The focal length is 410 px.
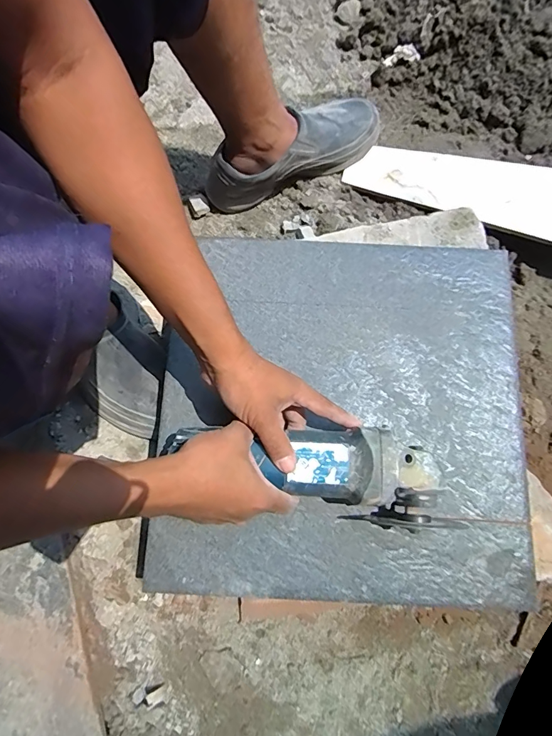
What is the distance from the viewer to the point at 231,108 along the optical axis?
0.465 m

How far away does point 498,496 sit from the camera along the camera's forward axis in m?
0.435

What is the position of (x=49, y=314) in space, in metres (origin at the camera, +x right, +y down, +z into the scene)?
(-0.080, -0.019, 0.145)

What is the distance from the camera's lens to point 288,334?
0.475 m

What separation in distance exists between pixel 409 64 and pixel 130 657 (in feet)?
2.983

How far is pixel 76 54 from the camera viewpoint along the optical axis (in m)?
0.255

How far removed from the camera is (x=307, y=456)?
37.8 cm

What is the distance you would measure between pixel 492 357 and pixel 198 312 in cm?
33.8

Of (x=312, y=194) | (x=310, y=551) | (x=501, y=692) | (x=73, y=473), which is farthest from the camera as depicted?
(x=312, y=194)

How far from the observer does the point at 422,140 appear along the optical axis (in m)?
0.644

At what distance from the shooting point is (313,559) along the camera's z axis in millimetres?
422

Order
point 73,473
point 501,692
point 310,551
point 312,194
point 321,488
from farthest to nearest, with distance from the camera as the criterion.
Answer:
point 312,194 > point 501,692 > point 310,551 > point 321,488 > point 73,473

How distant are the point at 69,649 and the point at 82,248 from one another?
0.476 m

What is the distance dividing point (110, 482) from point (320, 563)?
0.235 meters

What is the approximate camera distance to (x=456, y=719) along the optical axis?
458 millimetres

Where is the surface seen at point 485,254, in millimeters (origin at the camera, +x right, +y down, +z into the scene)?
(255, -138, 499)

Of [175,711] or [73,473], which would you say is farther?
[175,711]

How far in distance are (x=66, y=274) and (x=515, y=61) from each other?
0.780 meters

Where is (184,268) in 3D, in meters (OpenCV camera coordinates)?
(-0.073, -0.080, 0.327)

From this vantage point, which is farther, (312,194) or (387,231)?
(312,194)

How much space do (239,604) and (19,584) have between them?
24.6 centimetres

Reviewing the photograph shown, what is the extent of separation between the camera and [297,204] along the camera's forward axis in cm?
61.8

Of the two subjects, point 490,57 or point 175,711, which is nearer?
point 175,711
